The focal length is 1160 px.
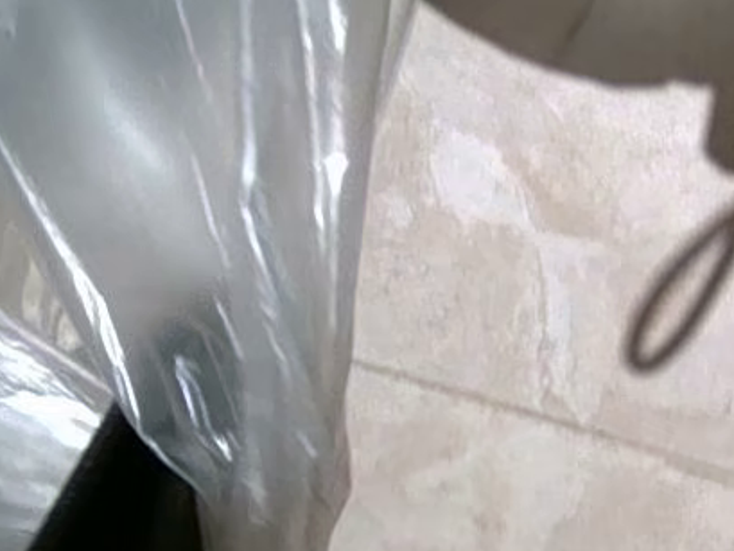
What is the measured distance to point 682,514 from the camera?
1.444ft

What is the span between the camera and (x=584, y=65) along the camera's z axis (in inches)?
15.99

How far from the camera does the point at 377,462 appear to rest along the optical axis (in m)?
0.492

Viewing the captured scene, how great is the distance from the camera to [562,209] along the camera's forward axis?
1.392 feet

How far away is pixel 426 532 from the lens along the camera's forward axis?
49.2cm

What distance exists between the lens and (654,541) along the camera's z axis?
0.448 m

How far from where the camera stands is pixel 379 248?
46.3 centimetres

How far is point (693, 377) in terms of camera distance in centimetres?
42.2

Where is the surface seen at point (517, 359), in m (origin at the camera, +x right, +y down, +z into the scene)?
(0.059, 0.033, 0.450)

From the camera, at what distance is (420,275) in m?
0.457

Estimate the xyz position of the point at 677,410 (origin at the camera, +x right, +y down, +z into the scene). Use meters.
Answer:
(0.117, 0.051, 0.428)
